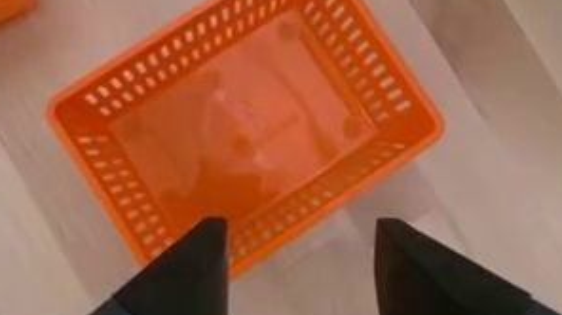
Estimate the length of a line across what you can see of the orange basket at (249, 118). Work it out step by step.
Actual size ~ 11.4 cm
Edge pixels: (180, 18), (313, 224)
Apparent size = sqrt((313 - 180)**2 + (224 - 18)**2) = 245 px
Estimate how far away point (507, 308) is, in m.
0.070
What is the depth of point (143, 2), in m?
0.338
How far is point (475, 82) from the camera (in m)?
0.346
